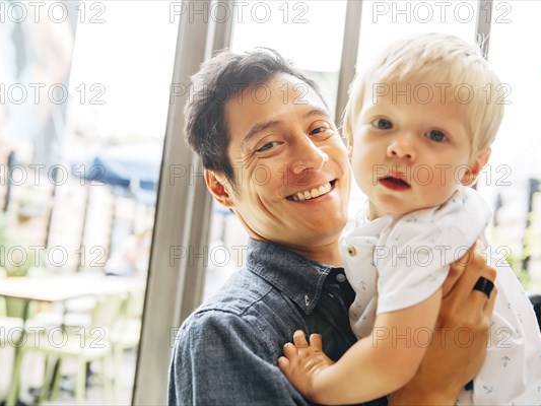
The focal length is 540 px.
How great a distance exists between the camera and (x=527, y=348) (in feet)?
3.54

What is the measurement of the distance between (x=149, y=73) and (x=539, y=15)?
166 cm

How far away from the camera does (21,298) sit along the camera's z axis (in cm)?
214

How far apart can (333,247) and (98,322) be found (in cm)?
136

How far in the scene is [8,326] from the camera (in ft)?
7.05

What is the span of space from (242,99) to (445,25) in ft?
3.73

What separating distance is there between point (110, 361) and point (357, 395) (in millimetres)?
1632

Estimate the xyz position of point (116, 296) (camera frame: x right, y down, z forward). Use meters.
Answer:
(-0.66, 0.40, 2.31)

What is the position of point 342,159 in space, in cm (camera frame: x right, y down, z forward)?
(19, -11, 142)

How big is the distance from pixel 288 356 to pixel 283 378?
0.27 ft

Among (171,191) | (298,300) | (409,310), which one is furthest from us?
(171,191)

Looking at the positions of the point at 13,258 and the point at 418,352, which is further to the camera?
the point at 13,258

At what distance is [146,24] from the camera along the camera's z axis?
7.30 feet

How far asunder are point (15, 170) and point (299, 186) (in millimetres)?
1312

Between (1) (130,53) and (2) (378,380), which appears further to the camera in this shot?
(1) (130,53)

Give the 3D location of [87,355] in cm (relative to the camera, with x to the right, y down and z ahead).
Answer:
(-80, 67, 237)

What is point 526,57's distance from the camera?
2.26 metres

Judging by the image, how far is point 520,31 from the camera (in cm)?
222

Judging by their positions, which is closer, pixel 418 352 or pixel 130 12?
pixel 418 352

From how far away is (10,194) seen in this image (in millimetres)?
2095

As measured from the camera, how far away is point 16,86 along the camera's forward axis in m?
2.14

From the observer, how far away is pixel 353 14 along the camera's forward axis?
2.09 m

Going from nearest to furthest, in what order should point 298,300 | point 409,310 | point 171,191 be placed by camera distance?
point 409,310
point 298,300
point 171,191
